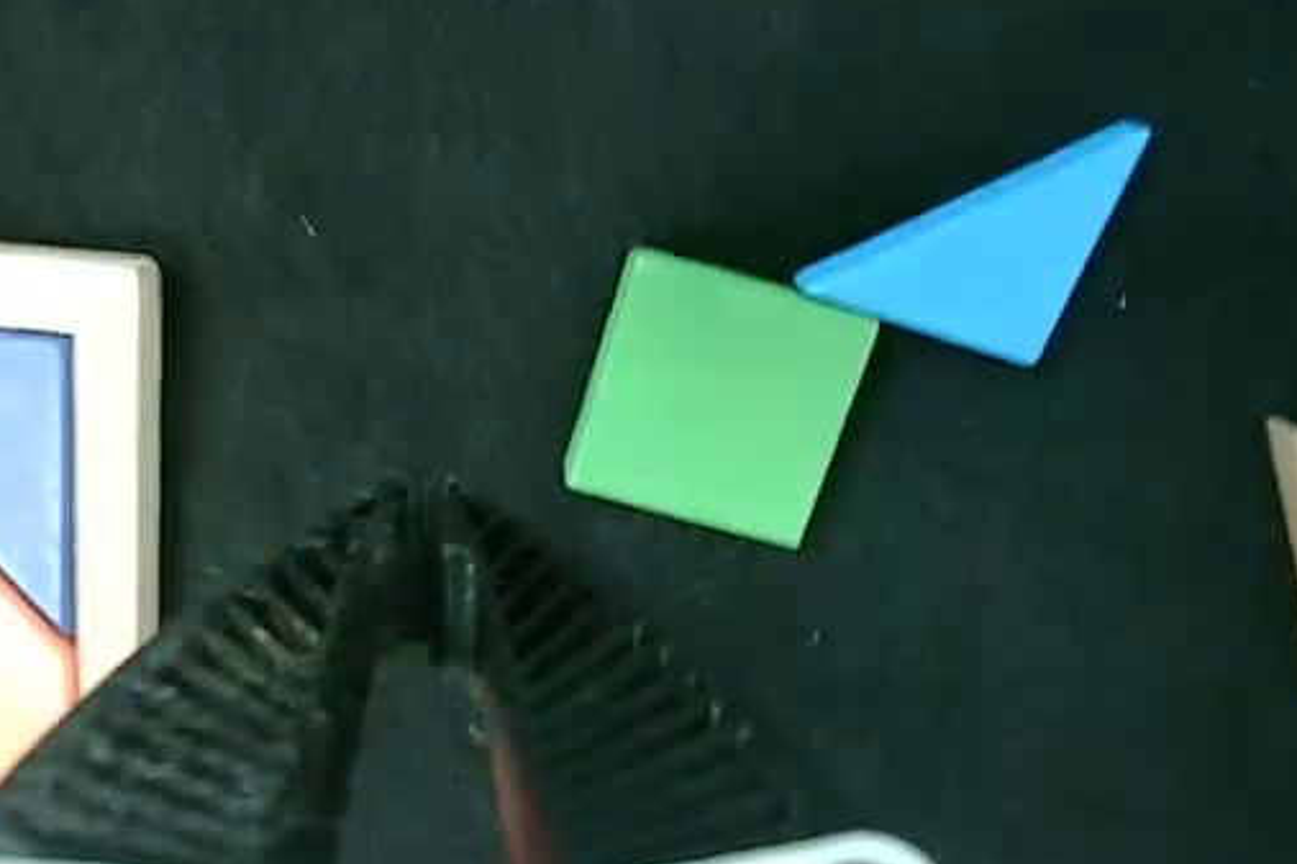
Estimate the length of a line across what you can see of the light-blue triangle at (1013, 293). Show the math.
True span ≈ 2.5 cm
Edges: (967, 193), (1042, 354)
Span in the image = √((1042 - 967)² + (354 - 193)²) = 178 px
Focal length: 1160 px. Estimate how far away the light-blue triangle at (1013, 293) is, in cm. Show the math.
Depth = focal length × true span / span in the image = 1160 × 2.5 / 178 = 16.3 cm
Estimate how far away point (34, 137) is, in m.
0.173
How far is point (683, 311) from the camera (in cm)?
16.1
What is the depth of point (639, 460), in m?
0.166
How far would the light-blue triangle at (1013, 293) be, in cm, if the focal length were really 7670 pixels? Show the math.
Depth = focal length × true span / span in the image = 7670 × 2.5 / 178 = 107.7 cm
